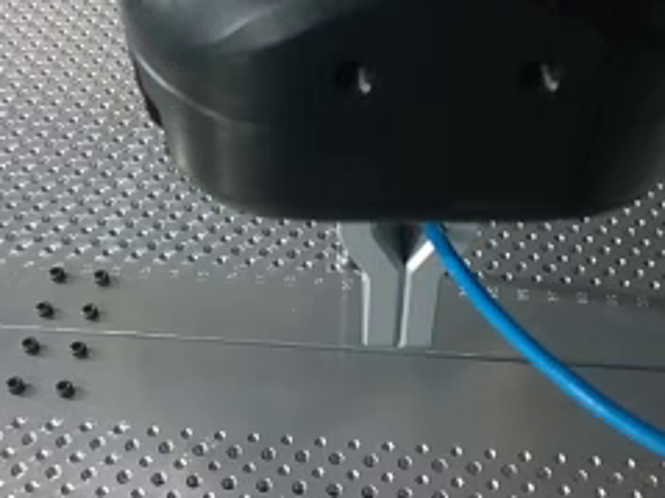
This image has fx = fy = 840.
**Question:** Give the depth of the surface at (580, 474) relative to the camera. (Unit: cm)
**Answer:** 48.2 centimetres

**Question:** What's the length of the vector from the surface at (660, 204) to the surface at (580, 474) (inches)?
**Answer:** 9.7 inches

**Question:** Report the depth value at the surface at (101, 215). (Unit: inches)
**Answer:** 24.3 inches

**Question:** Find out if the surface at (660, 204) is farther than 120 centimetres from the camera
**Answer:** no

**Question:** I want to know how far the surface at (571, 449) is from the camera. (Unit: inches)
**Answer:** 19.4 inches

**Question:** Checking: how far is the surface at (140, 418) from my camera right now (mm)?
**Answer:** 503 millimetres

